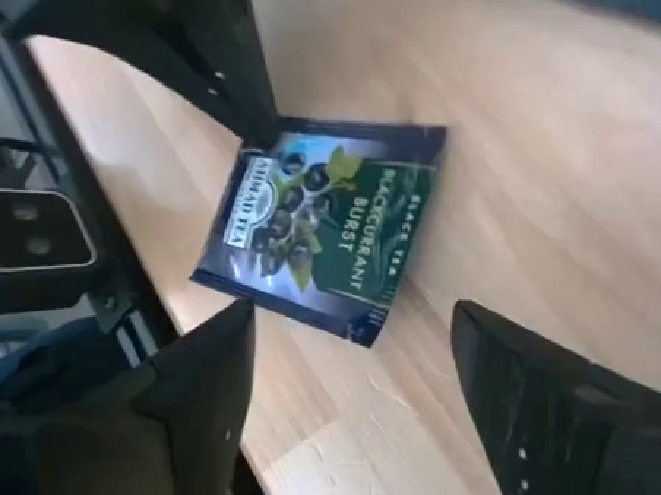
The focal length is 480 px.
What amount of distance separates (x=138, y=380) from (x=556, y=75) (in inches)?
4.71

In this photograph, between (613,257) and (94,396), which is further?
(613,257)

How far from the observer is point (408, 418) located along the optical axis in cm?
14.3

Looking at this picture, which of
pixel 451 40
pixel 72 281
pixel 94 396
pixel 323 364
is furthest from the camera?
pixel 72 281

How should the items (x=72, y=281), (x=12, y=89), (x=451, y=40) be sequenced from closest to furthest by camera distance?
(x=451, y=40), (x=72, y=281), (x=12, y=89)

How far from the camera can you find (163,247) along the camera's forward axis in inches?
7.85

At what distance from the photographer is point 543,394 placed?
7.4cm

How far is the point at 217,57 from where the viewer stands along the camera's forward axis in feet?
0.494

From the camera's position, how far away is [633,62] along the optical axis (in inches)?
4.46

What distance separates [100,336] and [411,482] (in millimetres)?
148

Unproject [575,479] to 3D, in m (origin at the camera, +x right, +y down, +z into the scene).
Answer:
(0.034, 0.033, 0.067)

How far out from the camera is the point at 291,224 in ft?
0.521

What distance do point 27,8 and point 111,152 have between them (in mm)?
104

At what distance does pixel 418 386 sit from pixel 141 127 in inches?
6.27

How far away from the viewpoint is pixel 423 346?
140 mm

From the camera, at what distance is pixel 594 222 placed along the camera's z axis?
0.386 ft

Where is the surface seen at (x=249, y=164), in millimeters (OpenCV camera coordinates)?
(-29, -30, 170)

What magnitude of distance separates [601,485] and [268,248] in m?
0.120

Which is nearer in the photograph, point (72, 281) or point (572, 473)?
point (572, 473)

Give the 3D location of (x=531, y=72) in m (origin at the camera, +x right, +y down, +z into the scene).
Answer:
(0.053, -0.046, 0.125)

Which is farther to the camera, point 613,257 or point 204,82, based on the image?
point 204,82

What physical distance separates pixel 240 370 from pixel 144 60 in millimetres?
110

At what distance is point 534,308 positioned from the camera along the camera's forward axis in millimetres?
125
